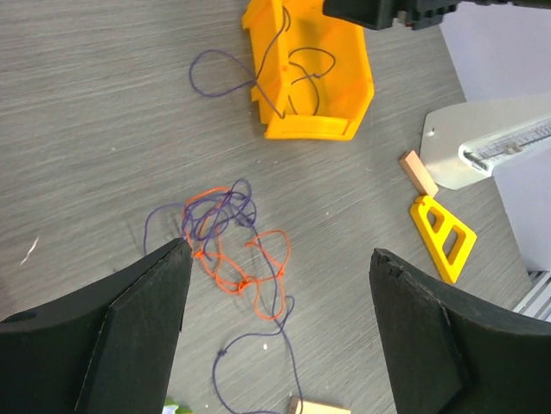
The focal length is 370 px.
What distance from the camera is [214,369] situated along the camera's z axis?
0.373m

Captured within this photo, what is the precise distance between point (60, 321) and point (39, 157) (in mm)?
312

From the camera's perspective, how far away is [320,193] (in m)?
0.466

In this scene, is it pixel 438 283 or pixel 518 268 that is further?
pixel 518 268

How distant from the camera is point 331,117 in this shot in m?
0.476

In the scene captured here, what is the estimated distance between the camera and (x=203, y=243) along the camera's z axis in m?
0.386

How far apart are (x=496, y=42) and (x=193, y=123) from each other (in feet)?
1.786

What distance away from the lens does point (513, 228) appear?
0.670 m

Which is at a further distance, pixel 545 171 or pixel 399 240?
pixel 545 171

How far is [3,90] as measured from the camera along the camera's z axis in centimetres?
32.2

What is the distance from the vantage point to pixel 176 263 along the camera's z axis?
0.423 ft

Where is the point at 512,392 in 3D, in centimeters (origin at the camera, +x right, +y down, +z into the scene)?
(3.8, 2.9, 5.7)

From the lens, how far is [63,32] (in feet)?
1.154

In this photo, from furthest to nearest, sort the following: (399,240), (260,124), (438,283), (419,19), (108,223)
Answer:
(399,240) > (260,124) > (108,223) > (419,19) > (438,283)

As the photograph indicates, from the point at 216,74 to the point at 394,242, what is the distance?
32.0 cm

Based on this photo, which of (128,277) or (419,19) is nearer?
(128,277)

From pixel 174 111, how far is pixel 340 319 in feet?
1.006

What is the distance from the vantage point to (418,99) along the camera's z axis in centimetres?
58.1

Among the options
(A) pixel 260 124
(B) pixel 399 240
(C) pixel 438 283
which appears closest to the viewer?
(C) pixel 438 283

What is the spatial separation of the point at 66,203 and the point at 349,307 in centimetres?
33.2

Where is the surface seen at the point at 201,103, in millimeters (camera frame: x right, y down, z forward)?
(-80, -112, 406)

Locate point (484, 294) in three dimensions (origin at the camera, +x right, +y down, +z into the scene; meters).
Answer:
(0.342, 0.142, 0.595)

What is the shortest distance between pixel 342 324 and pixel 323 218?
0.131 meters
